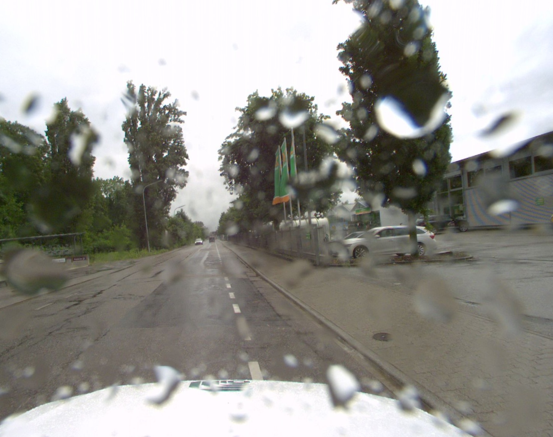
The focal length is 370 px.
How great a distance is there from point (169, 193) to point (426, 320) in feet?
194

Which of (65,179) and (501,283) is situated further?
(65,179)

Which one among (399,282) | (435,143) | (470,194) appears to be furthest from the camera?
(470,194)

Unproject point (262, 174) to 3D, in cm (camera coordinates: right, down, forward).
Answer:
(-124, -325, 2852)

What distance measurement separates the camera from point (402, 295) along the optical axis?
26.6 feet

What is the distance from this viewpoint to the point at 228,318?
6859 millimetres

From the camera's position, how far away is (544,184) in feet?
104

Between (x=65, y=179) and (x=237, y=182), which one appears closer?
(x=237, y=182)

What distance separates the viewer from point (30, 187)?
5474cm

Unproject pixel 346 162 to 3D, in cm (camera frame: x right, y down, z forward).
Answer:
(282, -235, 1686)

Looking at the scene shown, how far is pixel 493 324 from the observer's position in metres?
5.63

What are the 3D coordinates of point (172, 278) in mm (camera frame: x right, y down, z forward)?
(-4185, 2361, 14158)

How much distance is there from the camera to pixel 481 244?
22.7 m

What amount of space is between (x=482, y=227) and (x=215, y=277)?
3156 centimetres

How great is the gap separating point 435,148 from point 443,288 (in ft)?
27.0

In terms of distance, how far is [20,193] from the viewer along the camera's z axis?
4996cm

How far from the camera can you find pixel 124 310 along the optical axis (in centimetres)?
775

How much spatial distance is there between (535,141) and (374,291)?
29.2 m

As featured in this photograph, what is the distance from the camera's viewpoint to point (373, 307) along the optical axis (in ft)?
23.9

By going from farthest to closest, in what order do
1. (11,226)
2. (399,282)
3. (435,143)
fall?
(11,226), (435,143), (399,282)

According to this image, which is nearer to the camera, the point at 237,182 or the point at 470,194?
the point at 237,182

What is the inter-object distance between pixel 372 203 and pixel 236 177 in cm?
1389

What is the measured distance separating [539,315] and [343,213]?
68204 mm
